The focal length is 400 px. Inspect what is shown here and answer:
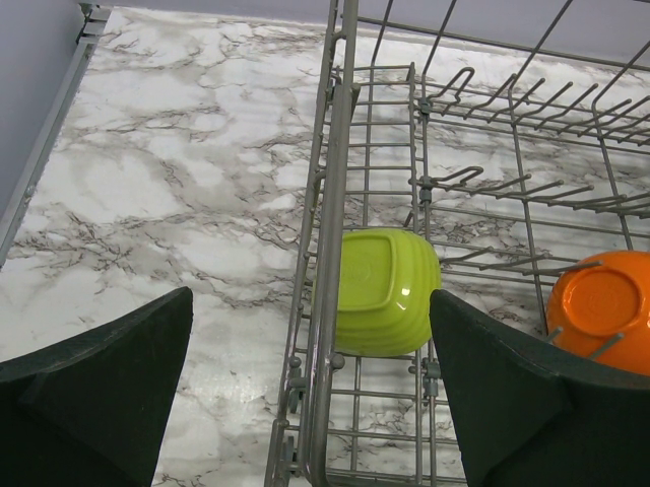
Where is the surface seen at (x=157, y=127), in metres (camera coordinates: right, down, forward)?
(-0.193, -0.138, 0.449)

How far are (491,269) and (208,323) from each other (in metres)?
0.290

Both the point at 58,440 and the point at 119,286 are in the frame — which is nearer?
the point at 58,440

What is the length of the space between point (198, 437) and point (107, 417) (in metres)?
0.260

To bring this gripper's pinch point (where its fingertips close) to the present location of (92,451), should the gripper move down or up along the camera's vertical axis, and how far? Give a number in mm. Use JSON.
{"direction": "down", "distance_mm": 26}

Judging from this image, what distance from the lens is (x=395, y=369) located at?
1.181 feet

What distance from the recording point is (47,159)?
1.381 feet

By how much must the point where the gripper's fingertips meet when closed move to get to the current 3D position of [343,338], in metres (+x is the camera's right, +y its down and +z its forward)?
(0.018, 0.047, 0.142)

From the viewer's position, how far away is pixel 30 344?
13.20 inches

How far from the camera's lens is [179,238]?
39.3cm

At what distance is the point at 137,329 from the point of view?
0.349 feet

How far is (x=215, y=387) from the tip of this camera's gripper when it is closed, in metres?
0.231

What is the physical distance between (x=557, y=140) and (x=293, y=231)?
1.213 feet

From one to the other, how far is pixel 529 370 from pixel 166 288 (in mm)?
350

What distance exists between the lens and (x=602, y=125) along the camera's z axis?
0.511 meters

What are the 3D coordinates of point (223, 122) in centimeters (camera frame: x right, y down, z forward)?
(-12.2, -14.7, 46.3)

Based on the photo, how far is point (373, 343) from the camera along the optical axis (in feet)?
0.934

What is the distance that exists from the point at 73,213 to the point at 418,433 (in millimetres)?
386

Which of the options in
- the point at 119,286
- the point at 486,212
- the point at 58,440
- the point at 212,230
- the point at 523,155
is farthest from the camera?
the point at 523,155

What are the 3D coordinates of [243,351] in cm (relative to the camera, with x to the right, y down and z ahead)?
(-7.6, 9.2, 35.3)

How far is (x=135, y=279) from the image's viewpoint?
1.214 feet

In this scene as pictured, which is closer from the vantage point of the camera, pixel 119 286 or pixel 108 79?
pixel 119 286

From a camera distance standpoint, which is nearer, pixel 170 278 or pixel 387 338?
pixel 387 338

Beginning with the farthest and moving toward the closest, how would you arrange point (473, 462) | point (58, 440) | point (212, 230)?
1. point (212, 230)
2. point (473, 462)
3. point (58, 440)

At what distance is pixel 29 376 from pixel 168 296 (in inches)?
2.59

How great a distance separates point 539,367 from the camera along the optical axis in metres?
0.076

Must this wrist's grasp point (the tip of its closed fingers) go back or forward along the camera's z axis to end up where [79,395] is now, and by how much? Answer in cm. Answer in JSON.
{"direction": "back", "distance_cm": 6.8}
